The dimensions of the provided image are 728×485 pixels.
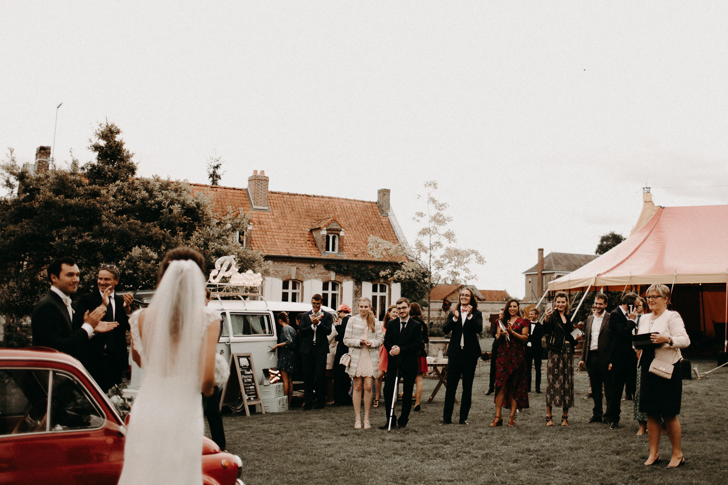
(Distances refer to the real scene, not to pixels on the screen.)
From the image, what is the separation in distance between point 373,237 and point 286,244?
16.2ft

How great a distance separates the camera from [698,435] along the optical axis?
841cm

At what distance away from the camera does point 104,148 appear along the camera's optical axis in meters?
20.5

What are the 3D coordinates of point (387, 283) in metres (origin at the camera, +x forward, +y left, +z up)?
(33.75, -1.32, -2.38)

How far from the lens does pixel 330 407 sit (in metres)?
11.7

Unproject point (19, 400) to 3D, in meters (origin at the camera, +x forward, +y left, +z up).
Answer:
(3.13, 1.83, -0.84)

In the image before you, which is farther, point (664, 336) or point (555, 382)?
point (555, 382)

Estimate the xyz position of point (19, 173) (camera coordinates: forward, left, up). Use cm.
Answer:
(1988, 1163, 232)

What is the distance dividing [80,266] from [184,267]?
17.1m

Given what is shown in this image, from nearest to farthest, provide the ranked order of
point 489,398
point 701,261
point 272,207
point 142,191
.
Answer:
point 489,398 → point 701,261 → point 142,191 → point 272,207

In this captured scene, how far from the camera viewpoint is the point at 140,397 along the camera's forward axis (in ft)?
10.2

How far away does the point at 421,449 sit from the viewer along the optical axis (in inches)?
305

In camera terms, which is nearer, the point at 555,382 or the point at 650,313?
the point at 650,313

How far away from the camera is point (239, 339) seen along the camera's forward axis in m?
10.9

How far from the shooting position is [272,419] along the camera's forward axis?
10.1 meters

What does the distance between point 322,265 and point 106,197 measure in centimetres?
1504

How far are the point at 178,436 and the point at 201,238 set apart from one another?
60.9 feet

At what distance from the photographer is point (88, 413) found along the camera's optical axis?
324 cm

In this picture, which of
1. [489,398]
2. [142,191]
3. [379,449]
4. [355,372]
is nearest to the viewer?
[379,449]

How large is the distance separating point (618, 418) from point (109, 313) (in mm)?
7466

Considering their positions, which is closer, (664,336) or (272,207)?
(664,336)

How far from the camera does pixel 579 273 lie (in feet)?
60.2

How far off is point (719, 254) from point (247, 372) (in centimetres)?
1379
